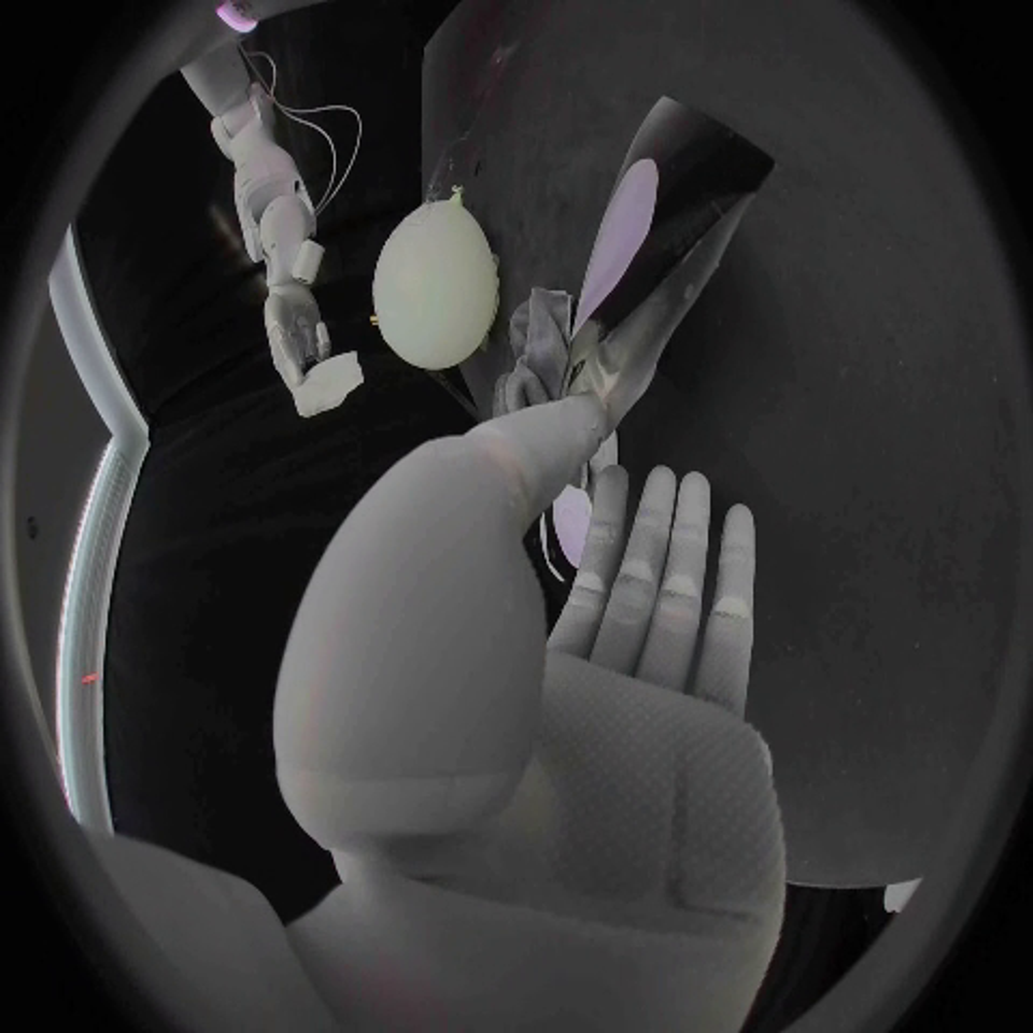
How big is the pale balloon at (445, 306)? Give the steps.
Real size ≈ 16.1 cm
Edge pixels: (400, 224), (472, 354)
Apparent size = sqrt((472 - 400)^2 + (354 - 224)^2) = 149 px
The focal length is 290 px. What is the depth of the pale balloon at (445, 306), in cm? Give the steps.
Depth = focal length * real size / apparent size = 290 * 16.1 / 149 = 31.3 cm
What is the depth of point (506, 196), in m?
0.268
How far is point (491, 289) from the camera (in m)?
0.328
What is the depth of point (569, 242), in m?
0.201
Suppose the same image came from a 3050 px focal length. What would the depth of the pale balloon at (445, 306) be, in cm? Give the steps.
Depth = focal length * real size / apparent size = 3050 * 16.1 / 149 = 329.6 cm
